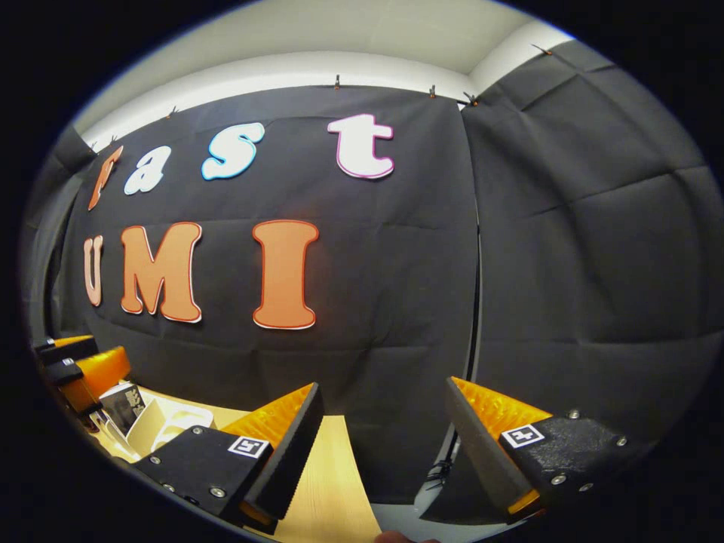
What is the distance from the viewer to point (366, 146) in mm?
598

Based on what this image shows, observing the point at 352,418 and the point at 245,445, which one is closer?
the point at 245,445

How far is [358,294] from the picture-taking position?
59.3 cm

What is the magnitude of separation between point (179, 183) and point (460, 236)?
0.792 metres

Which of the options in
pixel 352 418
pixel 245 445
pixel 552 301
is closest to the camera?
pixel 245 445

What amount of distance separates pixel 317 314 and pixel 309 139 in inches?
20.58

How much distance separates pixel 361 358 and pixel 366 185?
1.649 ft

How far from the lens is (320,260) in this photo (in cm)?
57.1

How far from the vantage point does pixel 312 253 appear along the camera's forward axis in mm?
567

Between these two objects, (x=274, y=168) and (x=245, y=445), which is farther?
(x=274, y=168)

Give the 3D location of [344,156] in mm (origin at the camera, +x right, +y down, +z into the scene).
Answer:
(-47, -343, 587)

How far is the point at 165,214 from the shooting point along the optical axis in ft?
1.592

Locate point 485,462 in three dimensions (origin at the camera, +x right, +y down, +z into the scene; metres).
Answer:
(0.045, 0.077, 0.054)

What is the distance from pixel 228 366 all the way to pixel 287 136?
708 mm

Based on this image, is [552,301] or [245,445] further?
[552,301]

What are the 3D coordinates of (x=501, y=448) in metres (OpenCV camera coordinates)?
(0.048, 0.067, 0.053)

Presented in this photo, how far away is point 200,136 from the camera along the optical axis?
52.3 cm

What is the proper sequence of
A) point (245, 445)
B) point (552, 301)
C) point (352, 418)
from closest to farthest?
1. point (245, 445)
2. point (552, 301)
3. point (352, 418)

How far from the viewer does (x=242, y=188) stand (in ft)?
1.754

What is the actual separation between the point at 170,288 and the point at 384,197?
1.973 feet

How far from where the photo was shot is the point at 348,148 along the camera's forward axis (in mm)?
589

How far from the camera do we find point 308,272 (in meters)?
0.564

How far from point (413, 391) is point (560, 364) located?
0.418 meters
